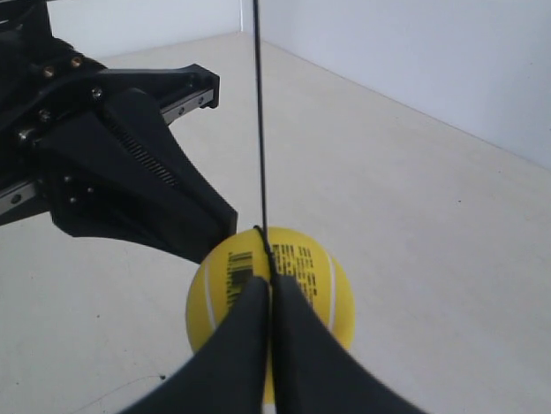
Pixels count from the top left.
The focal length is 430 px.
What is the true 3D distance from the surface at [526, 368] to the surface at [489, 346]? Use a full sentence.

A straight line from the surface at [526, 368] to the surface at [489, 346] would be 1.0 inches long.

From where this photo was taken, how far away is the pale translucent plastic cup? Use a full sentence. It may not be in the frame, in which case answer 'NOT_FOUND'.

NOT_FOUND

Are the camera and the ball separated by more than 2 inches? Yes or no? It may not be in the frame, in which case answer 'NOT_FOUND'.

yes

